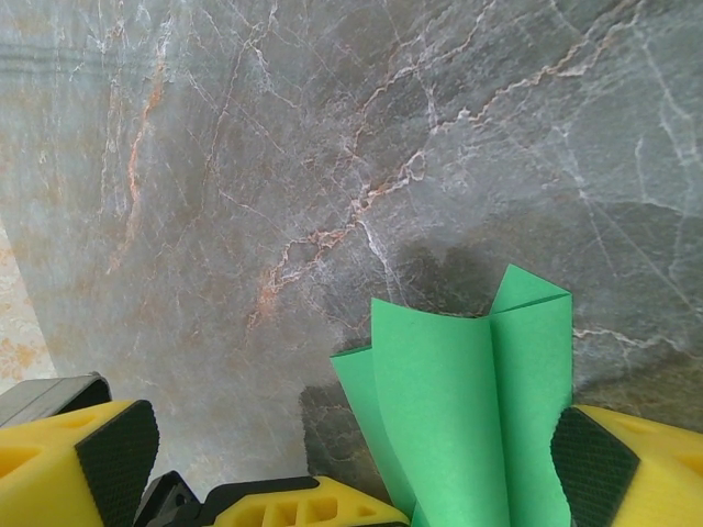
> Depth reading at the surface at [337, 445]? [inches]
Depth: 6.1 in.
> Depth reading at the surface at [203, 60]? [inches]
Depth: 5.9 in.
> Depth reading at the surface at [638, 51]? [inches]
Depth: 2.7 in.
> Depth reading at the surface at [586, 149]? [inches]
Depth: 3.0 in.
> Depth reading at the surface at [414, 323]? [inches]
Depth: 3.8 in.
